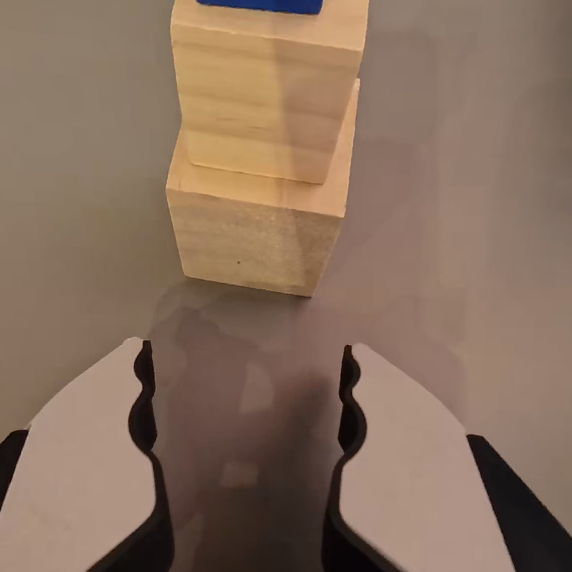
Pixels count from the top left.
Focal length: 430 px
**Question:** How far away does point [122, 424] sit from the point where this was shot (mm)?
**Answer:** It's roughly 85 millimetres from the lens.

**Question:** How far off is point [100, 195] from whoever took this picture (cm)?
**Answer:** I'd say 18.2 centimetres.

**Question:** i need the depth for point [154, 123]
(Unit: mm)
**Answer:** The camera is 202 millimetres from point [154, 123].

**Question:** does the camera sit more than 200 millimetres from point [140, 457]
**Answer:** No

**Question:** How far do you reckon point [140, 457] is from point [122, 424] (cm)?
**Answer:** They're about 1.1 centimetres apart.

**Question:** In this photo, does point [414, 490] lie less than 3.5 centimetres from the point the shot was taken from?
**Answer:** No

